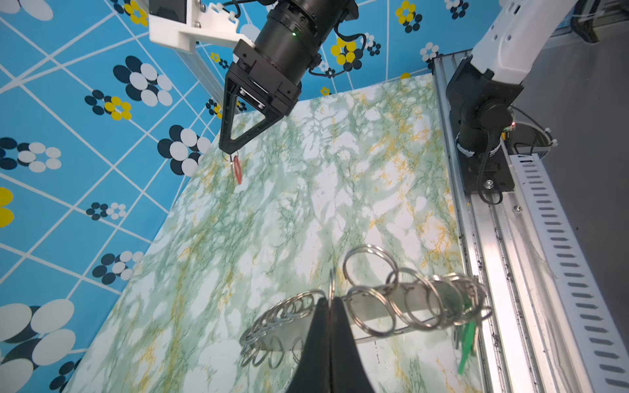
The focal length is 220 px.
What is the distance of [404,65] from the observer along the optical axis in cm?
63.7

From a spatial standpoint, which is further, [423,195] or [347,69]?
[347,69]

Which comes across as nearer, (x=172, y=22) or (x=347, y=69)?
(x=172, y=22)

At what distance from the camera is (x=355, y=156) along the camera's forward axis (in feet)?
1.65

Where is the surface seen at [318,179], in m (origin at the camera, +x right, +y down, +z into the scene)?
(-0.020, -0.008, 0.501)

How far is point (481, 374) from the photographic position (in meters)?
0.25

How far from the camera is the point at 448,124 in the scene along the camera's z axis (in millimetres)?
466

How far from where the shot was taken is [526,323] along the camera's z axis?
0.26m

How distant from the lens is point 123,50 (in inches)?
21.98

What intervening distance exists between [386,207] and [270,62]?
298mm

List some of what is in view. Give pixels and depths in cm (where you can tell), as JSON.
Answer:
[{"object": "keyring", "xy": [412, 306]}, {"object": "green-tagged key", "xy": [467, 343], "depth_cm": 26.6}]

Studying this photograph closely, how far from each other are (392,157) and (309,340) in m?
0.43

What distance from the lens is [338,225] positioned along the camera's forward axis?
0.42m

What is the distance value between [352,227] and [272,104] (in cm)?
26.5

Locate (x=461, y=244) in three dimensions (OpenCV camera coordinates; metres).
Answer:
(0.203, 0.089, 0.335)

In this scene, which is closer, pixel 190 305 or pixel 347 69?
pixel 190 305

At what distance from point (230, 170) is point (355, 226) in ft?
1.36

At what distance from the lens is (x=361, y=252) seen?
37.6 cm
